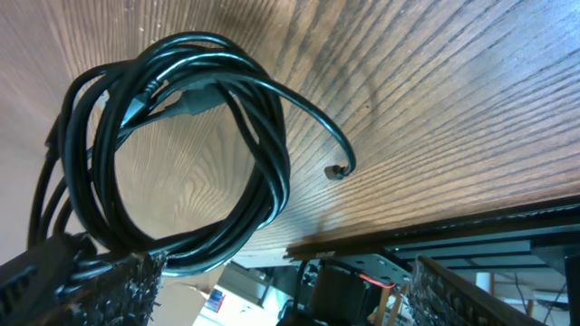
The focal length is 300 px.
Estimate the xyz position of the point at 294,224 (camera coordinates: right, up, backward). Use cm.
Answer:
(0.9, -8.7, -40.7)

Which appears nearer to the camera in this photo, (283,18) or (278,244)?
(283,18)

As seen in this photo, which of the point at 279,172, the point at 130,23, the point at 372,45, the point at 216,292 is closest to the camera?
the point at 279,172

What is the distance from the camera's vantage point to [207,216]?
22.35 inches

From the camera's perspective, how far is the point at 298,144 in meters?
0.248

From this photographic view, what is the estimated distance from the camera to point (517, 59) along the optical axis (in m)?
0.129

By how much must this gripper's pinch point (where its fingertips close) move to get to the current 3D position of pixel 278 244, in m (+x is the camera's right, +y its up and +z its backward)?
(-0.015, -0.112, -0.426)

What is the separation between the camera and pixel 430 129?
18.0 cm

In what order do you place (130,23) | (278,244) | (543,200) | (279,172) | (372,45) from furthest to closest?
(278,244) → (130,23) → (543,200) → (372,45) → (279,172)

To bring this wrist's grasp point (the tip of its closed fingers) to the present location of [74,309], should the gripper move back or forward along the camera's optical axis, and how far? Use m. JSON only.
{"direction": "back", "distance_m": 0.034}

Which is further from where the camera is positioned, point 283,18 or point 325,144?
point 325,144

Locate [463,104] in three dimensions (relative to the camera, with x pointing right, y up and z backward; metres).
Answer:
(0.095, 0.031, -0.157)

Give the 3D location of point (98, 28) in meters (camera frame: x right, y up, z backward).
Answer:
(-0.150, 0.105, -0.230)

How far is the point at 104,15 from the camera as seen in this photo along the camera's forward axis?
0.706 feet

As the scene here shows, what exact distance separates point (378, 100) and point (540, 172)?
104mm

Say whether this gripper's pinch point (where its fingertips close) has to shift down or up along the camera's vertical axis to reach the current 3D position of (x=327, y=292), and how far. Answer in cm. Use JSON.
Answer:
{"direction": "down", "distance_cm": 12.2}

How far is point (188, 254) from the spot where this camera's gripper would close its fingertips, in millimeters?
60

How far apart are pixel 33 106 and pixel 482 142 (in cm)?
59.4

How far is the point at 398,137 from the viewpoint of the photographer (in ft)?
0.641

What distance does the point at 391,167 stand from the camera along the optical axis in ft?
0.738

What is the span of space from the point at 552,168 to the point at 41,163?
3.170ft

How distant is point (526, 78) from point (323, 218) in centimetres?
25.4

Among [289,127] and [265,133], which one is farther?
[289,127]

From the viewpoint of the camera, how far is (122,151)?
18.03 inches

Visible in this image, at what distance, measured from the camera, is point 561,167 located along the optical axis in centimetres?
16.4

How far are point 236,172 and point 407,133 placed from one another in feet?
0.690

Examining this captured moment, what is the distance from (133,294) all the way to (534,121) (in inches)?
7.51
